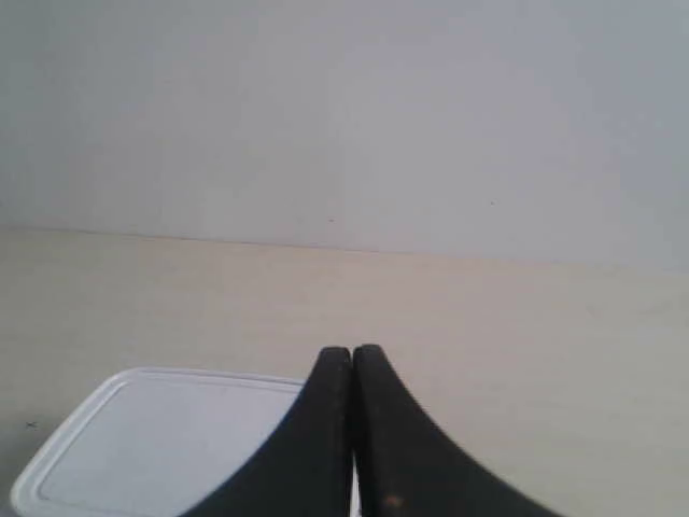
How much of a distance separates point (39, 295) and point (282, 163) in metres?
0.322

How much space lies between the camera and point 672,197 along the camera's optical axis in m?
0.647

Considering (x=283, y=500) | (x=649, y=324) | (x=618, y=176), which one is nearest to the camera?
(x=283, y=500)

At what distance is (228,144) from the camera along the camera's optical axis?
69.6cm

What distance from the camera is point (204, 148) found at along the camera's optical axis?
2.305 ft

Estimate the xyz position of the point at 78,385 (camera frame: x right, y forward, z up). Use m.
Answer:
(-0.225, 0.455, -0.126)

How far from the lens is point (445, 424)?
16.47 inches

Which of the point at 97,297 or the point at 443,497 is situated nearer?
the point at 443,497

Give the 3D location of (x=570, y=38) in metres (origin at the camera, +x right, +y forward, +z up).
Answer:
(0.250, 0.590, 0.219)

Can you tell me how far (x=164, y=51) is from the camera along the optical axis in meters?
0.654

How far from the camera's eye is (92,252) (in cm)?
70.9

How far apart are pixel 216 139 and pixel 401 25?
0.272 m

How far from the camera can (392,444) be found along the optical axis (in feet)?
0.255

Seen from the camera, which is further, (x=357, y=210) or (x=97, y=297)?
(x=357, y=210)

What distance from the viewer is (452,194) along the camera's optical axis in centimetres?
68.3

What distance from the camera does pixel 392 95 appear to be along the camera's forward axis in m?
0.642

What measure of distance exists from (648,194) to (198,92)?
1.863 feet

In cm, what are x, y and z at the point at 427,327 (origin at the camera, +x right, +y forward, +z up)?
(8.8, 55.0, -9.4)

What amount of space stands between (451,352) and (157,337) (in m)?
0.287

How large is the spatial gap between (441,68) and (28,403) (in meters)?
0.531

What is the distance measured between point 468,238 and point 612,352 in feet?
0.783

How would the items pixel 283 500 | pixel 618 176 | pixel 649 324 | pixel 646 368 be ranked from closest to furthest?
1. pixel 283 500
2. pixel 646 368
3. pixel 649 324
4. pixel 618 176

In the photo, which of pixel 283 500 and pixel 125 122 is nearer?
pixel 283 500
